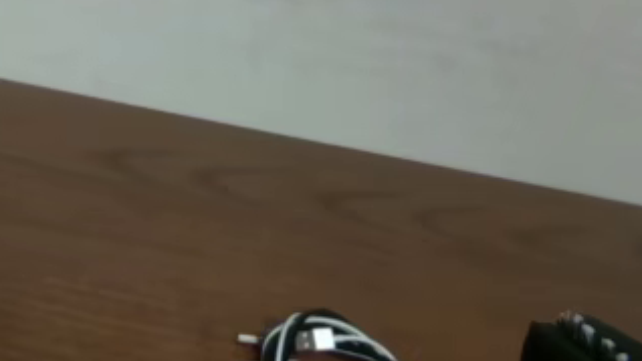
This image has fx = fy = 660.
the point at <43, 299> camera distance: 16.1 inches
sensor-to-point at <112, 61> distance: 24.3 inches
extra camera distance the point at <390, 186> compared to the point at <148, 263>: 7.7 inches
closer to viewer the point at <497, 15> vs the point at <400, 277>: the point at <400, 277>
